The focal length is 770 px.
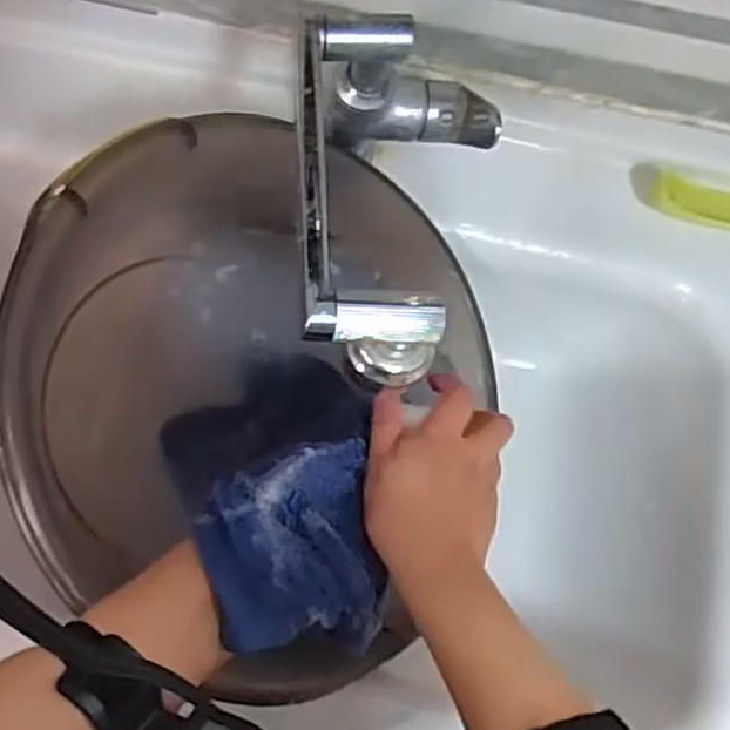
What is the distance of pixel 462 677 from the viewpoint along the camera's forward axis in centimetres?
39.3

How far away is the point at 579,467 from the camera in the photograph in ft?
2.329

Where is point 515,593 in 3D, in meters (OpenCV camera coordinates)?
(0.124, 0.202, 0.718)

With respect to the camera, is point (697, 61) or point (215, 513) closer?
point (215, 513)

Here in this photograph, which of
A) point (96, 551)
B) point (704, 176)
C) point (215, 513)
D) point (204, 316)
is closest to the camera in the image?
point (215, 513)

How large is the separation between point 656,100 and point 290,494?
423 millimetres

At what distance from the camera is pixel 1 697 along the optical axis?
0.295 metres

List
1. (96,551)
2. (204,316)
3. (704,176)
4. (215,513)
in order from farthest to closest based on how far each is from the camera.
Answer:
(704,176)
(204,316)
(96,551)
(215,513)

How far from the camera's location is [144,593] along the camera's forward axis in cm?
36.8

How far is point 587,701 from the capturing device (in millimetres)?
382

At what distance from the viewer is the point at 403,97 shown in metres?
0.534

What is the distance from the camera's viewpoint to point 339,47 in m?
0.449

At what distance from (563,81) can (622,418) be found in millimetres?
271

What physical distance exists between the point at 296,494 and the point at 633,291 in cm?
38.1

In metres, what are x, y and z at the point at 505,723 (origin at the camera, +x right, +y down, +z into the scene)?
(0.061, 0.168, 0.379)

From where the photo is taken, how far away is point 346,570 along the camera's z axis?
437 millimetres

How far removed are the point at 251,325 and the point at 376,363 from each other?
0.203 metres

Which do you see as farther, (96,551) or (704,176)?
(704,176)

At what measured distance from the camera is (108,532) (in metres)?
0.540

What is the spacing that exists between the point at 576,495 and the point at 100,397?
0.412 meters

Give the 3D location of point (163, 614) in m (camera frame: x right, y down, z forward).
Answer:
(-0.098, 0.121, 0.360)

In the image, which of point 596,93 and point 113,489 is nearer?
point 113,489

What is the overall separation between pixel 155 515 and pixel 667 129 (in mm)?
488
